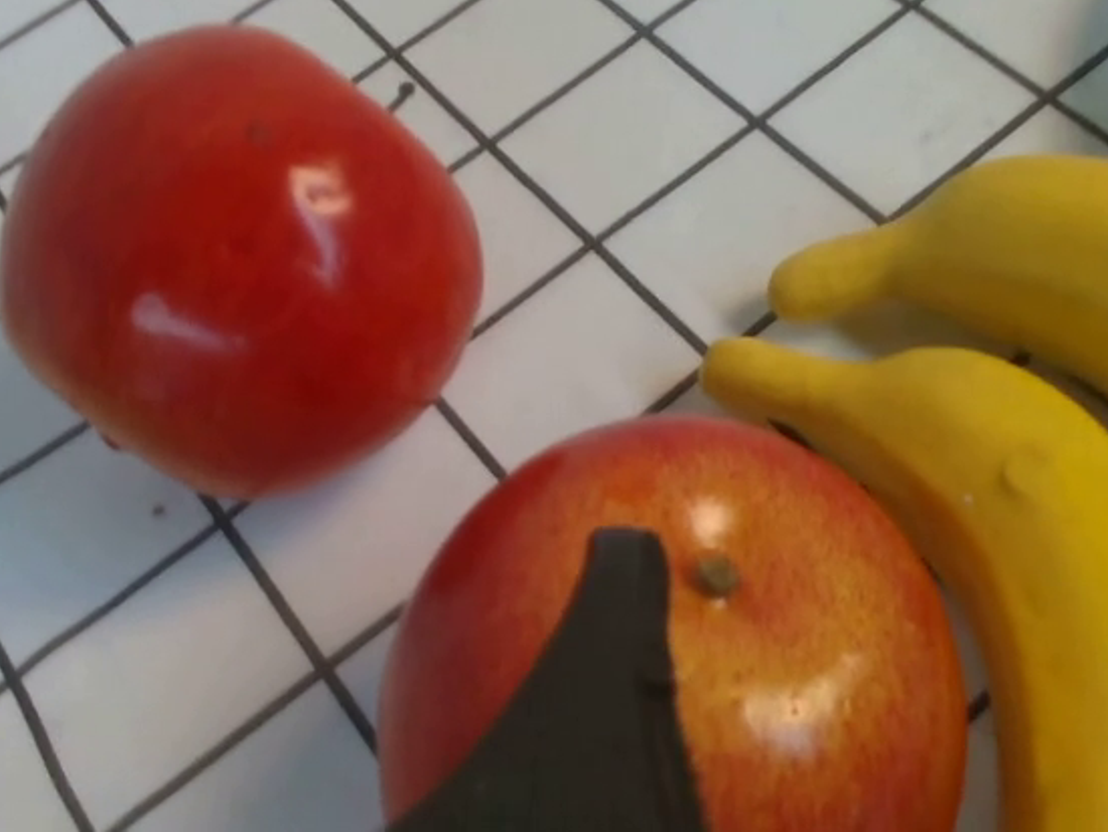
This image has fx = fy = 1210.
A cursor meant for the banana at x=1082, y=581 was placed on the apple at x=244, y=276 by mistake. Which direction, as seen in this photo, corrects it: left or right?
Right

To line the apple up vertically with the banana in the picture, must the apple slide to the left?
No

